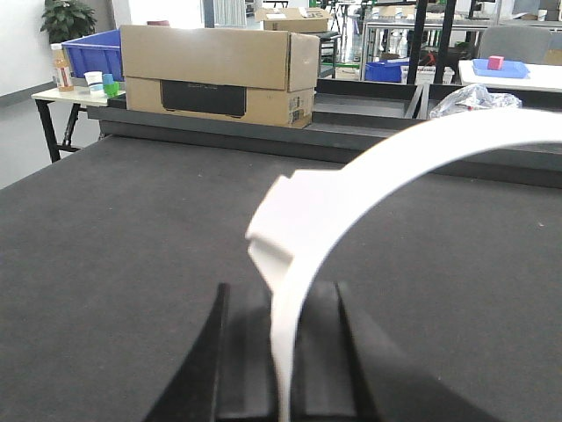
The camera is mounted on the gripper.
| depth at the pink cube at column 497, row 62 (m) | 2.067 |
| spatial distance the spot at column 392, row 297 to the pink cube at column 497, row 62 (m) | 1.857 |
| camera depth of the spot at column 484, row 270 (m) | 0.670 |
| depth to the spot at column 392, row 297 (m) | 0.620 |
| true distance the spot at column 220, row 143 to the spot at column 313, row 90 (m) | 0.307 |
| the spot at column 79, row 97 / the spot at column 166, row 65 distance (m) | 0.810 |
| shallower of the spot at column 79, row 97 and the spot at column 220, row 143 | spot at column 220, row 143 |
